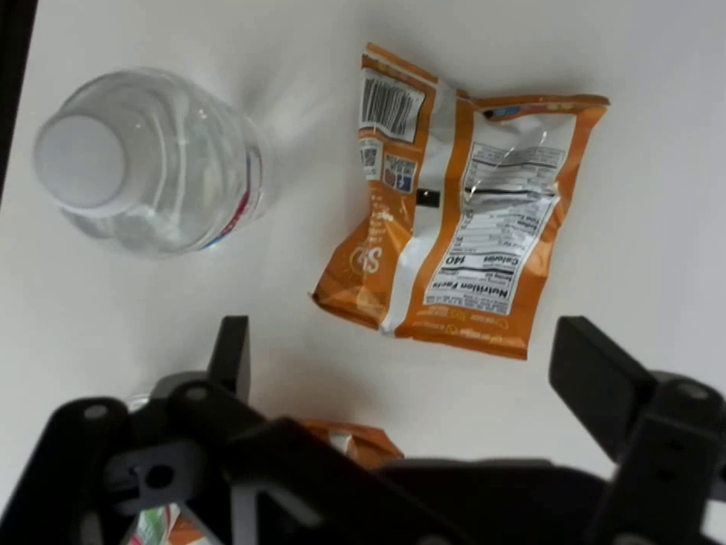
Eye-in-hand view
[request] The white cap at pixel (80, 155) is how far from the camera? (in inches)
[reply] About 5.4 in.
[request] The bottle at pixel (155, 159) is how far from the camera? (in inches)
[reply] About 5.8 in.
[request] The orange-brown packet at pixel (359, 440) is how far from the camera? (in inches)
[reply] About 12.8 in.
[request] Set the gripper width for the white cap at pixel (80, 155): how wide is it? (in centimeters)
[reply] About 2.3 cm.
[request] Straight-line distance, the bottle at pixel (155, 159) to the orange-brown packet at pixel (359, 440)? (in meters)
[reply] About 0.231 m.
